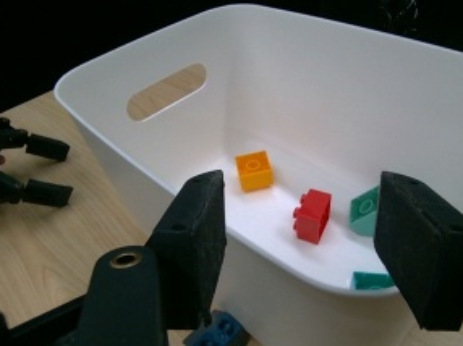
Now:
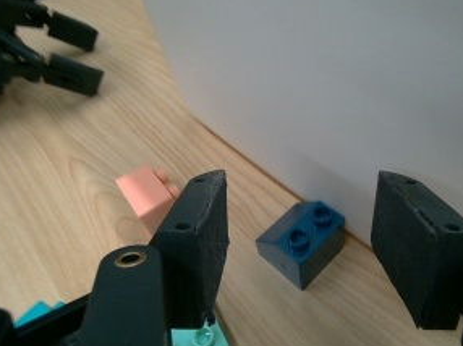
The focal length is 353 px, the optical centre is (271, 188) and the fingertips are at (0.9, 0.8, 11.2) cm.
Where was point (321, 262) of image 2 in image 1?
out of view
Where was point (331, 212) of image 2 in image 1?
[230, 322]
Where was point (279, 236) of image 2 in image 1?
[193, 343]
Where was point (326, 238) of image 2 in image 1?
[228, 342]
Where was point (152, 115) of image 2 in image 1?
[112, 225]
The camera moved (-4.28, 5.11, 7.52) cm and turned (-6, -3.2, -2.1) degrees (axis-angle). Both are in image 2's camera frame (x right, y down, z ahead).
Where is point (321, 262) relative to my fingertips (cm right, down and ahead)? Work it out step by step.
Match in image 1: out of view, so can't triangulate
Depth by eye ≈ 17.0 cm
Right of the camera = (x - centre x) * depth / focal length = (321 - 271) * 17.0 / 353 = 2.4 cm
Down from the camera = (y - centre y) * depth / focal length = (262 - 188) * 17.0 / 353 = 3.6 cm
From the fingertips = (right, down, depth) - fingertips = (2.4, 3.6, 17.0) - (0.9, 0.8, 11.2) = (1.5, 2.8, 5.8) cm
Is that point where the fingertips would close? no
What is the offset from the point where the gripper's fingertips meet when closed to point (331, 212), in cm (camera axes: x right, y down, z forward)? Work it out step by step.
Match in image 1: (230, 322)
Lens distortion: small
Corrected for the turn = (230, 322) rotated by (6, 3.2, 2.1) degrees = (247, 279)
Parallax in x = 247 - 331 = -84 px
Pixels from centre = 247 - 271 = -24 px
Depth = (focal length * move right - pixels from centre * move ahead) / parallax = (353 * (-4.28) - (-24) * 7.52) / (-84) = (-1510.84 - (-180.48)) / (-84) = -1330.36 / (-84) = 15.8 cm
Right of the camera = (x - centre x) * depth / focal length = (331 - 271) * 15.8 / 353 = 2.7 cm
Down from the camera = (y - centre y) * depth / focal length = (212 - 188) * 15.8 / 353 = 1.1 cm
From the fingertips = (right, down, depth) - fingertips = (2.7, 1.1, 15.8) - (0.9, 0.8, 11.2) = (1.8, 0.3, 4.6) cm
Is that point where the fingertips would close? no
